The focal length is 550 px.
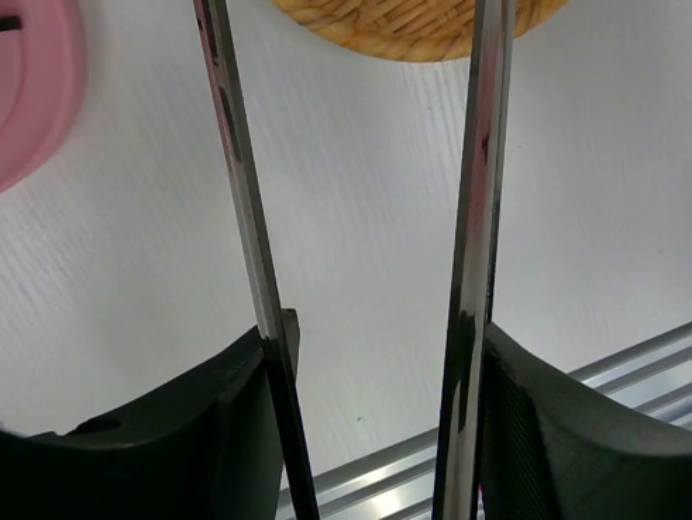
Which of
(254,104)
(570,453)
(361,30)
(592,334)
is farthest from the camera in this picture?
(592,334)

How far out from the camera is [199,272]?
9.88 inches

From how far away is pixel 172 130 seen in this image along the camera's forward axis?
8.83 inches

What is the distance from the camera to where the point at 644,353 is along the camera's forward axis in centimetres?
32.7

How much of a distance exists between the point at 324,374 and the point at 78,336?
0.384 ft

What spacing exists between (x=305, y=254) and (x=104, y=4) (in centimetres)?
12.7

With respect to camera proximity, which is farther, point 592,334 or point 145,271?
point 592,334

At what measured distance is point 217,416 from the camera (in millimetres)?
83

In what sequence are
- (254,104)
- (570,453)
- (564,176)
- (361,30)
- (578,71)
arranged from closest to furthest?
1. (570,453)
2. (361,30)
3. (254,104)
4. (578,71)
5. (564,176)

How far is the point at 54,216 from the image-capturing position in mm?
229

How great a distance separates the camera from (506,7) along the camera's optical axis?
0.096m

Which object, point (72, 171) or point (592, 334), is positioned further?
point (592, 334)

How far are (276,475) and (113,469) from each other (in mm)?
77

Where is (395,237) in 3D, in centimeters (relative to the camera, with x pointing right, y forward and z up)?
(2.4, 26.3, 1.1)

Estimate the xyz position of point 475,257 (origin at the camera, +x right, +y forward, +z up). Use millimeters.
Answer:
(24, 102, 1)

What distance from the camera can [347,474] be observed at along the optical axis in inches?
12.45

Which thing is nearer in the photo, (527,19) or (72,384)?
(527,19)

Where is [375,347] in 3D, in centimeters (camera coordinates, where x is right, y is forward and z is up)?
(1.6, 28.6, -4.5)

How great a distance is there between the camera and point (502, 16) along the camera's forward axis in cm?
9.6

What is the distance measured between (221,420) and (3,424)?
0.233 meters

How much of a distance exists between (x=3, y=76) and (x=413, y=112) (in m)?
0.154

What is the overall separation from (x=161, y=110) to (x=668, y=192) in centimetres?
25.5

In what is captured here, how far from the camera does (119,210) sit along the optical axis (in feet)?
0.765
